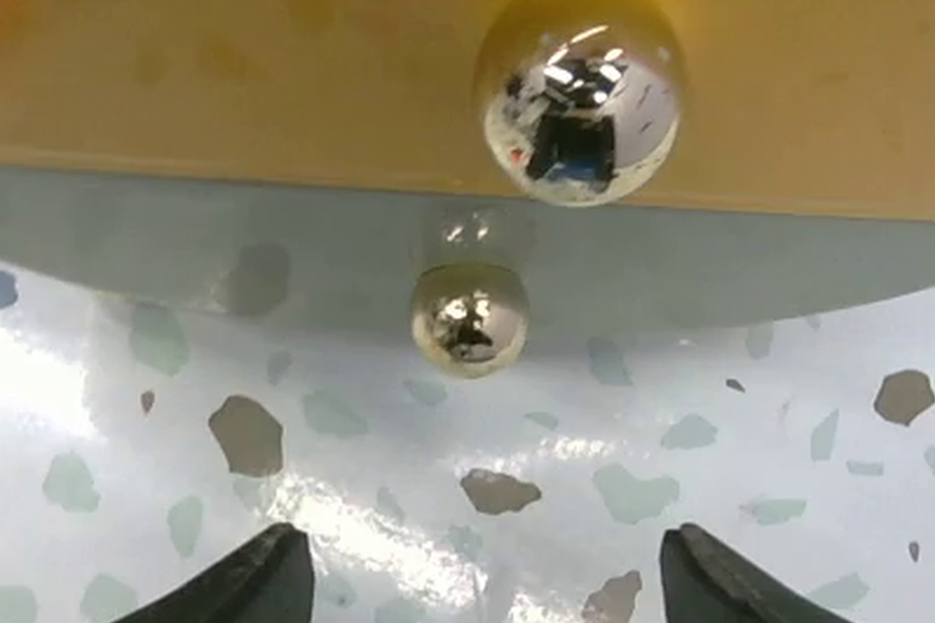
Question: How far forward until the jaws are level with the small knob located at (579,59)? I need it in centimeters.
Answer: 0.5 centimeters.

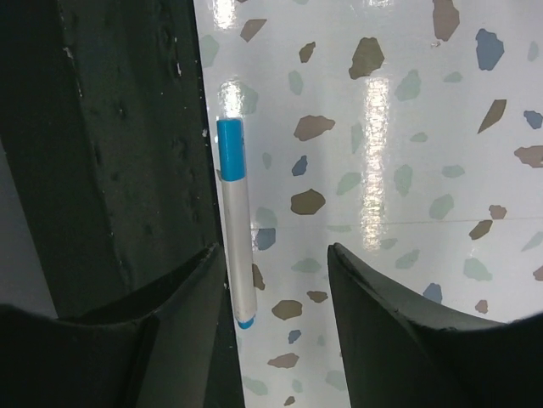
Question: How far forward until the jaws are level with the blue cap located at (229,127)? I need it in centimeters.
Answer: 5.5 centimeters.

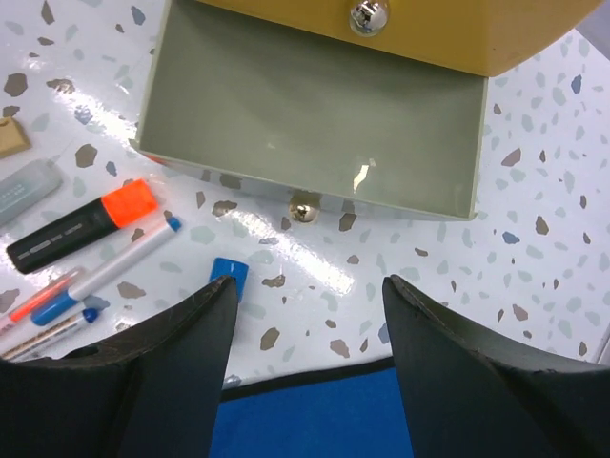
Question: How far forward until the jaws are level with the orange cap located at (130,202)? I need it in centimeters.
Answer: 11.4 centimeters.

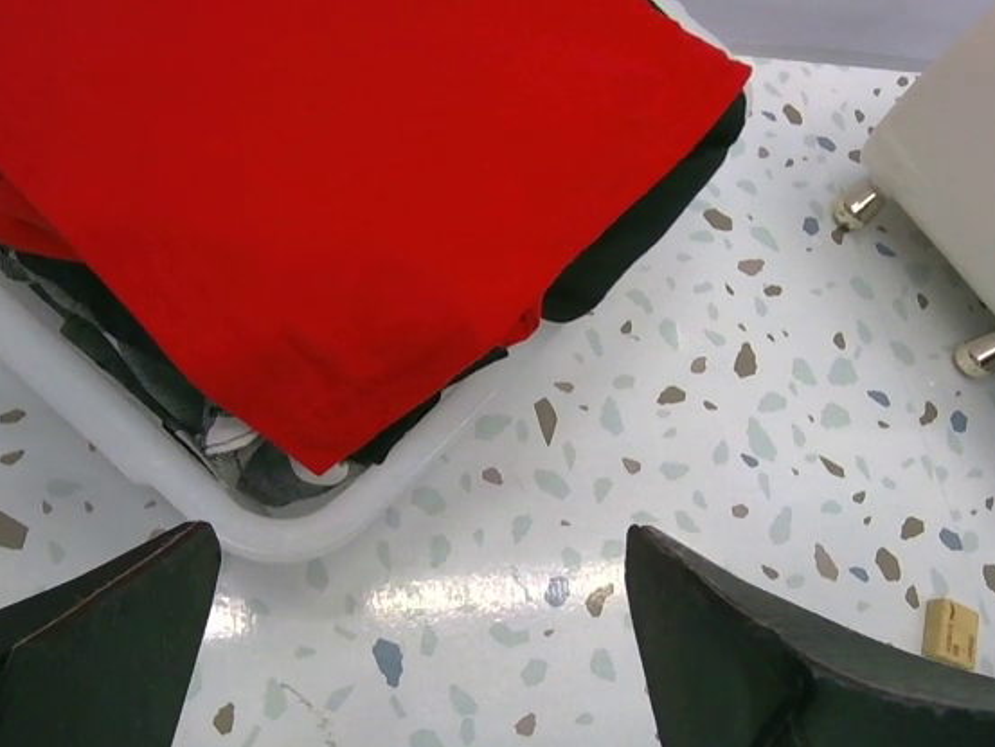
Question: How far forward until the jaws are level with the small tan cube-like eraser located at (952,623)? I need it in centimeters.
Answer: 8.5 centimeters.

